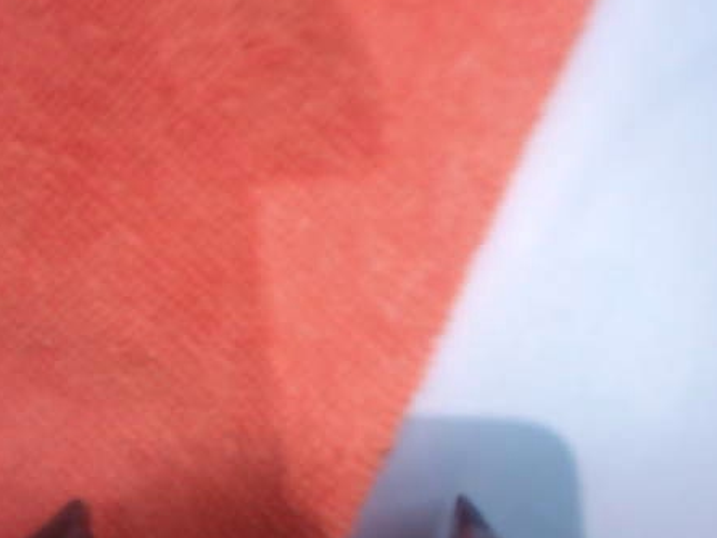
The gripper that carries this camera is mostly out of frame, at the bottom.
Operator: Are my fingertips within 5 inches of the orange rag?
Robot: Yes.
